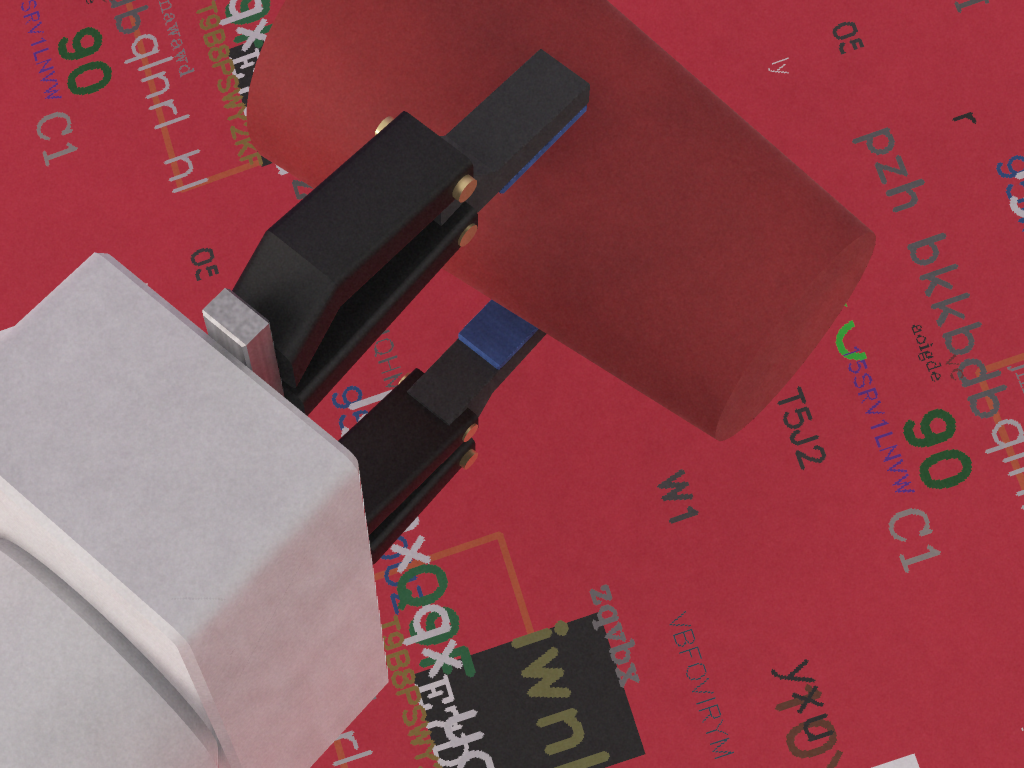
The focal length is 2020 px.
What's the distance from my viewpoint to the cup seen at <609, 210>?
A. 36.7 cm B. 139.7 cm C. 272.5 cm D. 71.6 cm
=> A
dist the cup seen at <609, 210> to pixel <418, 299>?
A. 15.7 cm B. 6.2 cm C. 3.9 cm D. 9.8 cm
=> A
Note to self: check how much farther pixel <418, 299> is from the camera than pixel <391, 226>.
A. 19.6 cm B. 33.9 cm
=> A
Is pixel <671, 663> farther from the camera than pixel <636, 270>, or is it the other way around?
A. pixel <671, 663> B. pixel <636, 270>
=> A
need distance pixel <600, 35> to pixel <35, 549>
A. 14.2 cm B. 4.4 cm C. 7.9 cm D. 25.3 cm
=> A
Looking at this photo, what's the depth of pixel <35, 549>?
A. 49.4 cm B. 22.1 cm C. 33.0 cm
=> C
